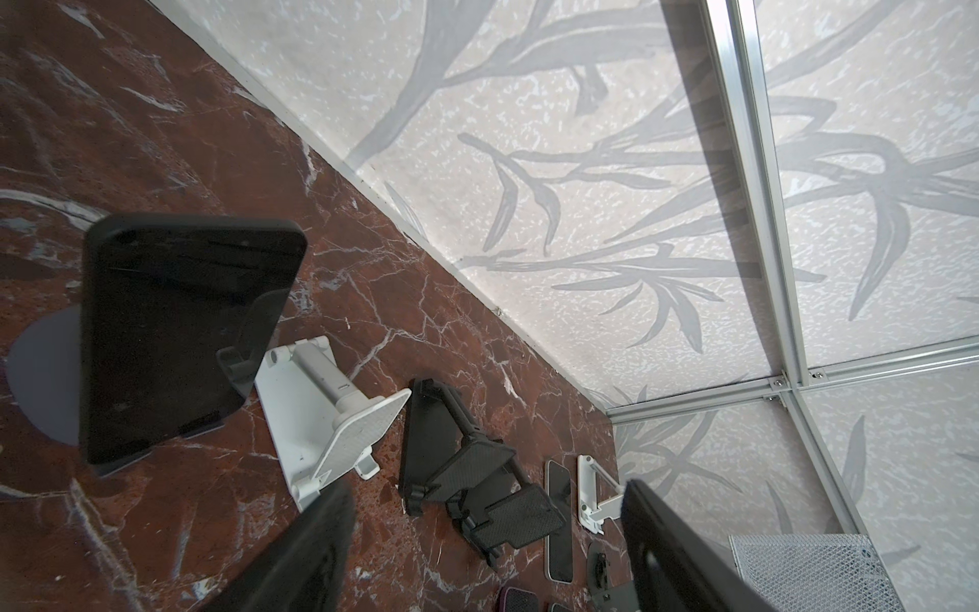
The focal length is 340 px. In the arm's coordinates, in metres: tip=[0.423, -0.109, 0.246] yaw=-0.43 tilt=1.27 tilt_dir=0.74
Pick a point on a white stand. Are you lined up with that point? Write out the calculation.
White stand: pixel (344, 419)
Spot straight below the gripper: (186, 537)
Offset right in the image: about 0.034 m
Offset up in the image: about 0.057 m
Image right, in the arm's axes = (cos(yaw), sin(yaw)) = (cos(-0.43), sin(-0.43)) = (0.909, -0.417)
Image up, in the arm's axes = (-sin(yaw), cos(yaw)) = (0.417, 0.909)
Move = offset right * image right + offset up * image up = 0.034 * (0.909, -0.417) + 0.057 * (0.417, 0.909) = (0.055, 0.038) m
Goal = tip + move = (0.423, -0.109) + (0.055, 0.038) = (0.478, -0.071) m
Distance to move = sqrt(0.055^2 + 0.038^2) = 0.067 m
Lined up (within 0.02 m)? 0.067 >= 0.02, so no
